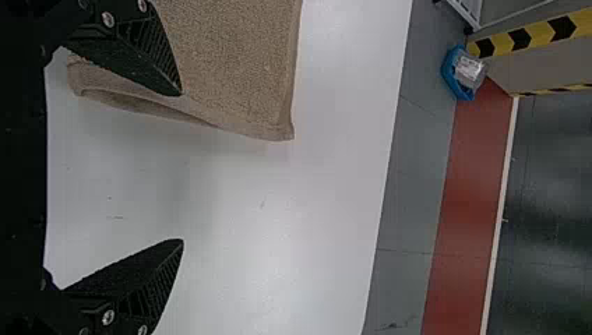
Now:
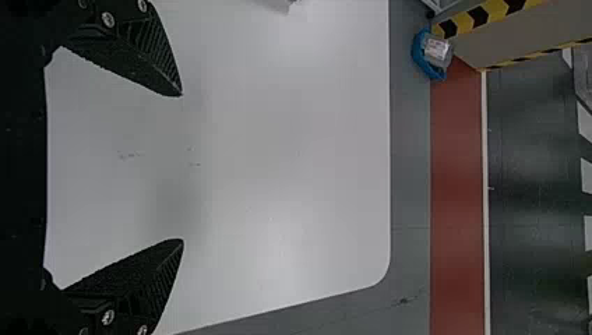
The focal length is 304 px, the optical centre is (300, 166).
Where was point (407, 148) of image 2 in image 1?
[420, 168]
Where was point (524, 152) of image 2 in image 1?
[547, 187]
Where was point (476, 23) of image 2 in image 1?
[517, 45]
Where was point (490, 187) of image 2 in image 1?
[504, 219]
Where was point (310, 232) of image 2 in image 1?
[261, 302]
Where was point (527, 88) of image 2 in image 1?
[561, 119]
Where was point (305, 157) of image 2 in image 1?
[267, 211]
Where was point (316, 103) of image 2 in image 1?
[293, 147]
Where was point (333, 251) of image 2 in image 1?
[288, 325]
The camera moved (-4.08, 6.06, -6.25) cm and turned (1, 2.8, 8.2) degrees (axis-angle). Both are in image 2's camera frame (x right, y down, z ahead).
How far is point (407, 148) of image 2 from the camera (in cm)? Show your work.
In image 1: (420, 168)
Lens distortion: small
Without the rotation = (420, 168) rotated by (-1, -2.8, -8.2) degrees = (403, 157)
Disparity in y = 157 − 148 = 9 px, too small to triangulate
Estimated depth ≈ 185.0 cm
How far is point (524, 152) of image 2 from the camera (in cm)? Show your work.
In image 1: (547, 187)
Lens distortion: small
Without the rotation = (547, 187) rotated by (-1, -2.8, -8.2) degrees = (524, 158)
Disparity in y = 158 − 152 = 6 px, too small to triangulate
Estimated depth ≈ 315.4 cm
